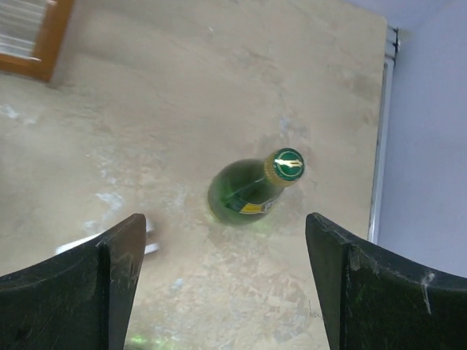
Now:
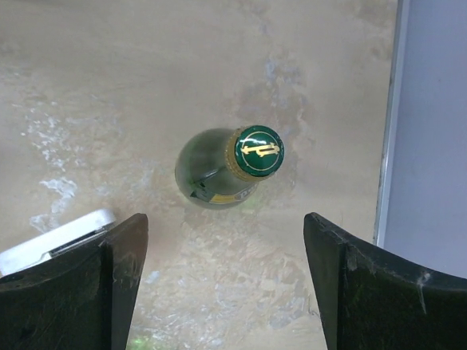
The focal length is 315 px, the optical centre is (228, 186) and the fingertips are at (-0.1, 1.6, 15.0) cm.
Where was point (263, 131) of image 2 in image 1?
[292, 151]
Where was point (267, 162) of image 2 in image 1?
[293, 171]
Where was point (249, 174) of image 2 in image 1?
[281, 178]
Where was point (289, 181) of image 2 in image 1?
[295, 213]
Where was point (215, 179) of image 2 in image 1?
[250, 189]
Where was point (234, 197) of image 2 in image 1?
[260, 207]
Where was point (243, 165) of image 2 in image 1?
[278, 172]
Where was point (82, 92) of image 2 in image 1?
[138, 128]
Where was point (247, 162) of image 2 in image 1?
[281, 169]
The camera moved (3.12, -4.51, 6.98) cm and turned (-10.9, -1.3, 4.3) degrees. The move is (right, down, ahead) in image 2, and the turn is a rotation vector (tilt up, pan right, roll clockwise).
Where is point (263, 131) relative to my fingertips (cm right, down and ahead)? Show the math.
Match in image 1: (292, 151)
Lens distortion: small
With the camera's turn undone = (292, 151) rotated by (10.9, 1.3, -4.3) degrees = (297, 83)
Disparity in y = 83 - 131 = -48 px
Pixels from centre = 83 - 186 = -103 px
Depth = (focal length * move down - pixels from centre * move ahead) / disparity = (315 * (-4.51) - (-103) * 6.98) / (-48) = (-1420.65 - (-718.94)) / (-48) = -701.71 / (-48) = 14.6 cm
Right of the camera = (x - centre x) * depth / focal length = (263 - 228) * 14.6 / 315 = 1.6 cm
Down from the camera = (y - centre y) * depth / focal length = (131 - 186) * 14.6 / 315 = -2.5 cm
Offset = (right, down, depth) - fingertips = (1.6, -2.5, 14.6) - (-0.1, 1.6, 15.0) = (1.7, -4.1, -0.4) cm
Would closing now pinch that exact spot? no
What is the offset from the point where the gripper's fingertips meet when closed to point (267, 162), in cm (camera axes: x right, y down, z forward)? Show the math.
Match in image 1: (293, 171)
Lens distortion: small
With the camera's turn undone = (293, 171) rotated by (10.9, 1.3, -4.3) degrees = (299, 104)
Disparity in y = 104 - 162 = -58 px
Pixels from centre = 104 - 186 = -82 px
Depth = (focal length * move down - pixels from centre * move ahead) / disparity = (315 * (-4.51) - (-82) * 6.98) / (-58) = (-1420.65 - (-572.36)) / (-58) = -848.29 / (-58) = 14.6 cm
Right of the camera = (x - centre x) * depth / focal length = (267 - 228) * 14.6 / 315 = 1.8 cm
Down from the camera = (y - centre y) * depth / focal length = (162 - 186) * 14.6 / 315 = -1.1 cm
Offset = (right, down, depth) - fingertips = (1.8, -1.1, 14.6) - (-0.1, 1.6, 15.0) = (1.9, -2.7, -0.4) cm
Would closing now pinch that exact spot? no
